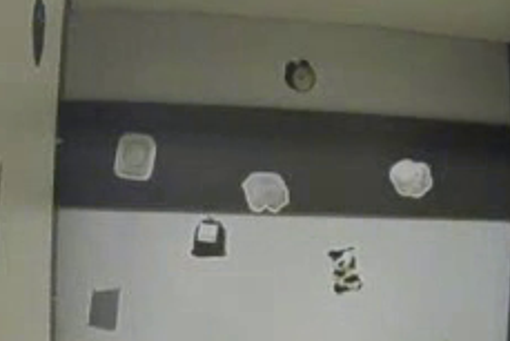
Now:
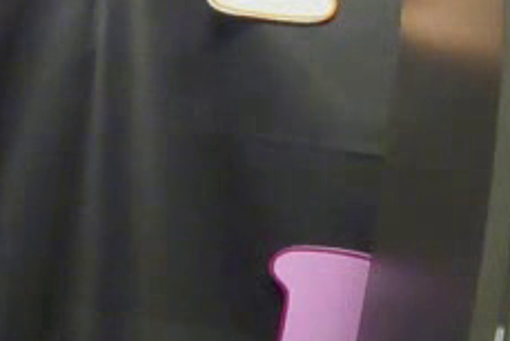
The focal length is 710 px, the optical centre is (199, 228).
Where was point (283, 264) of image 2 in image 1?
hidden
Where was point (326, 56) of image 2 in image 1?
hidden
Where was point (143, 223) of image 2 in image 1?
out of view
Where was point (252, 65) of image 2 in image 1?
out of view
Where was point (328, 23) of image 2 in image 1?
out of view
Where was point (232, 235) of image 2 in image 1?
out of view
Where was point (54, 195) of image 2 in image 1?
out of view
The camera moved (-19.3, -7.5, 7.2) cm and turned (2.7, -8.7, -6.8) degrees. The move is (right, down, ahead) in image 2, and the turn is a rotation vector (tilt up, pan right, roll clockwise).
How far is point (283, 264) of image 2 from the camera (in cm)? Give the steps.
In image 1: hidden, so can't triangulate
Depth by eye ≈ 83.2 cm
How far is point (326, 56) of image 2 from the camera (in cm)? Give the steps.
In image 1: hidden, so can't triangulate
Depth by eye ≈ 85.9 cm
